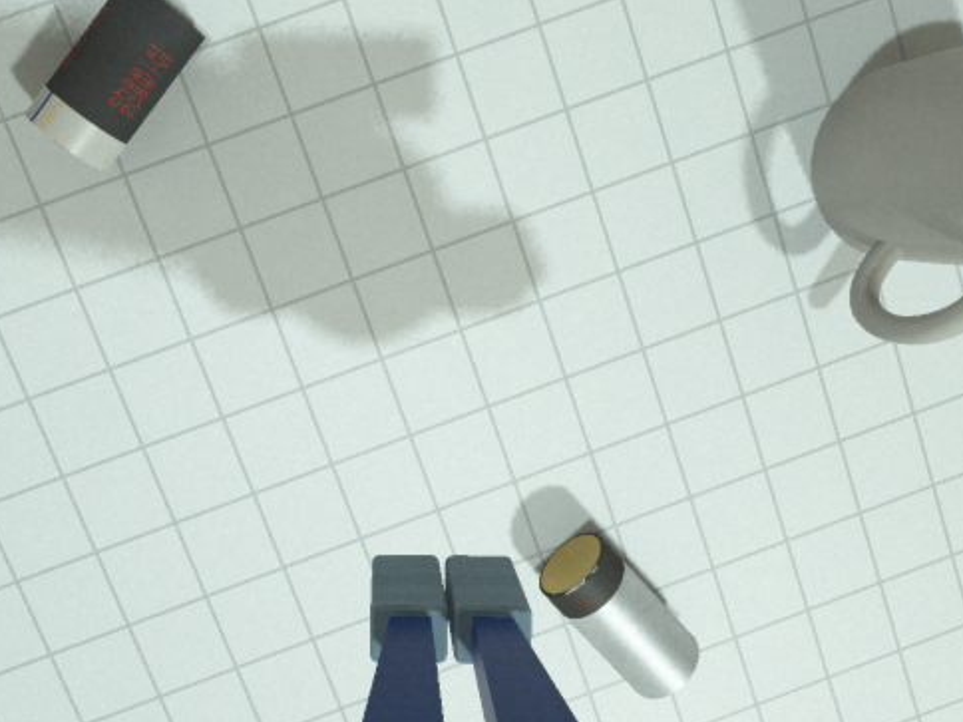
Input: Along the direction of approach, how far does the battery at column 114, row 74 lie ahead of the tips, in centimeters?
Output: 15.0
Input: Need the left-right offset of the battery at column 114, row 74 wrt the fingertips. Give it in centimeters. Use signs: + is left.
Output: +10.1
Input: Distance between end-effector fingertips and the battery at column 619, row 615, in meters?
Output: 0.206
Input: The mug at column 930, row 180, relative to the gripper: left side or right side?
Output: right
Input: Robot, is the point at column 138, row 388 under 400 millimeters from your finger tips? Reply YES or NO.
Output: YES.
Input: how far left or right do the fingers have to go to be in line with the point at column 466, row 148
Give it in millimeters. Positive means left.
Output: -23
